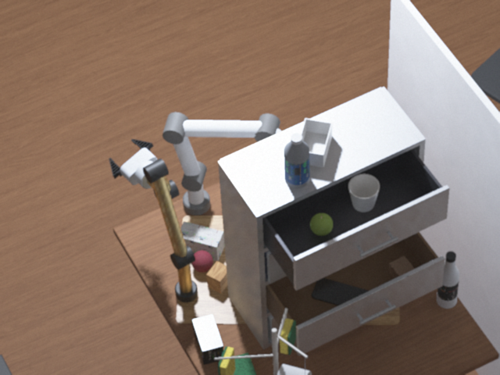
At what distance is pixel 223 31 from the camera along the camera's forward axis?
7.029m

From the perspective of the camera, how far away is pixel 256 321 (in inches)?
204.97

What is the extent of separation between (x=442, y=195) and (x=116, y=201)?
78.26 inches

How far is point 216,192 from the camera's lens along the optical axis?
18.478 ft

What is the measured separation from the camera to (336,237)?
4.895m

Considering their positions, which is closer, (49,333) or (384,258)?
(384,258)

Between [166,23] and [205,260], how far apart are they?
74.49 inches

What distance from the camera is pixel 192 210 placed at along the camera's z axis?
555.9 cm

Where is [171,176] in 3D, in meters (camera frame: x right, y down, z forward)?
(-0.289, -0.042, 6.600)

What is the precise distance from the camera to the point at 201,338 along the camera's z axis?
5.213m

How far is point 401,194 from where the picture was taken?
16.322ft

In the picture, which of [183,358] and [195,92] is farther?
[195,92]

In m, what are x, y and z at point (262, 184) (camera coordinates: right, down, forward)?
(0.032, -0.007, 4.816)

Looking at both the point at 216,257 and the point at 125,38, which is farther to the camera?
the point at 125,38

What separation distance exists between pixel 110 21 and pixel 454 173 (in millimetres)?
2052

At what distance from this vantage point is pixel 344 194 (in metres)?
4.983

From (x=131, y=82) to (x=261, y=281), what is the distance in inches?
81.21
